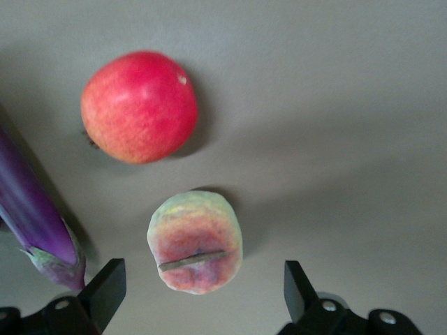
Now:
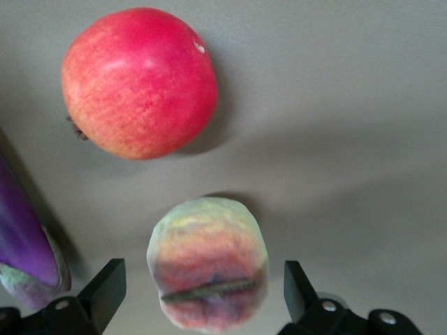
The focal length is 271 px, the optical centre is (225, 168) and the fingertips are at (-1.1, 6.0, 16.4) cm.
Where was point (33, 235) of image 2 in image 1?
[54, 225]
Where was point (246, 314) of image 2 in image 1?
[224, 277]
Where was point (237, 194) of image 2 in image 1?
[218, 187]
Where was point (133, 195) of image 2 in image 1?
[134, 190]
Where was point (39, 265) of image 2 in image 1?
[61, 248]
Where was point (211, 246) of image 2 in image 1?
[195, 227]
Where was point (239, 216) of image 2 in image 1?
[216, 205]
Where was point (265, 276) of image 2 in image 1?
[238, 249]
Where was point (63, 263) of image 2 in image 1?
[79, 246]
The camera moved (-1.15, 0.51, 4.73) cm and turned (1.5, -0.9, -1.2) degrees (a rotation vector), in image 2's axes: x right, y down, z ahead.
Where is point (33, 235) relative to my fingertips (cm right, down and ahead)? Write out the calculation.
In image 1: (54, 225)
Lens distortion: small
Without the rotation = (54, 225) rotated by (-1.5, 0.9, 1.2) degrees = (58, 228)
Disparity in x = 58 - 33 = 25 px
Pixels from centre = 58 - 225 = -167 px
Depth = (focal length * move right - pixels from centre * move ahead) / disparity = (271 * (-1.15) - (-167) * 4.73) / 25 = (-311.65 - (-789.91)) / 25 = 478.26 / 25 = 19.1 cm
Right of the camera ~ -13.7 cm
Down from the camera ~ 4.8 cm
Offset = (right, down, depth) - fingertips = (-13.7, 4.8, 19.1) - (-1.1, 6.0, 16.4) = (-12.6, -1.2, 2.7) cm
If I closed now, would that point be between the fingertips? no
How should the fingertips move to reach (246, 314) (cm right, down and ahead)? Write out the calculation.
In image 1: (224, 277)
Lens distortion: small
Without the rotation = (224, 277) rotated by (-1.5, 0.9, 1.2) degrees = (226, 285)
Disparity in y = 285 - 314 = -29 px
Pixels from centre = 285 - 168 = 117 px
Depth = (focal length * move down - pixels from centre * move ahead) / disparity = (271 * 0.51 - 117 * 4.73) / (-29) = (138.21 - 553.41) / (-29) = -415.2 / (-29) = 14.3 cm
Right of the camera = (x - centre x) * depth / focal length = (246 - 225) * 14.3 / 271 = 1.1 cm
Down from the camera = (y - centre y) * depth / focal length = (314 - 168) * 14.3 / 271 = 7.7 cm
Offset = (right, down, depth) - fingertips = (1.1, 7.7, 14.3) - (-1.1, 6.0, 16.4) = (2.2, 1.7, -2.1) cm
If I closed now, would that point be between the fingertips? maybe
